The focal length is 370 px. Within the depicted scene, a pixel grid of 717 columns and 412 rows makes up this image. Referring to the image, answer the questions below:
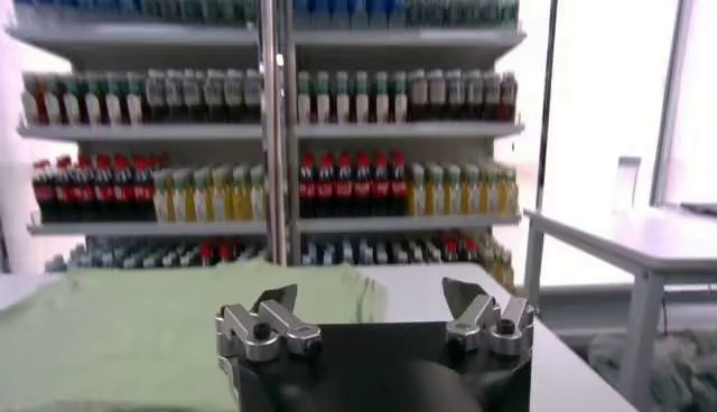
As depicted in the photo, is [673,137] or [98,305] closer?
[98,305]

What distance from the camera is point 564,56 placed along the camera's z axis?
187.9 centimetres

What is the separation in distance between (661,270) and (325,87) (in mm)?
935

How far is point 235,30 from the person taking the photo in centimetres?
111.3

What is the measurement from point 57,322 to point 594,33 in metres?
2.318

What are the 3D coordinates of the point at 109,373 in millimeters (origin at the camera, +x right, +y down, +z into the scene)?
(-213, 137, 309)

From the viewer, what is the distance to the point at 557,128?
2029 millimetres

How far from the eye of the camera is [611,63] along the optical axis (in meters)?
1.930

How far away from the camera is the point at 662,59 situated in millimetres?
1947

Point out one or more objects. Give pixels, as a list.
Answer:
- shirt [123,324]

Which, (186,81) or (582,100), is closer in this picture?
(186,81)

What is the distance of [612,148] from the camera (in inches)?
84.05

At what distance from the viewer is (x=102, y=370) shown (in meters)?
0.313

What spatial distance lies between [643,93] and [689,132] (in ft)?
1.114

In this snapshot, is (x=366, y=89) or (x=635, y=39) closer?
(x=366, y=89)

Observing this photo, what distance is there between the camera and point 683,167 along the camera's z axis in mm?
2111

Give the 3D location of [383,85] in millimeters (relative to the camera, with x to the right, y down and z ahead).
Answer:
(63, -377, 1121)

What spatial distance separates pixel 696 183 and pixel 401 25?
208.1cm
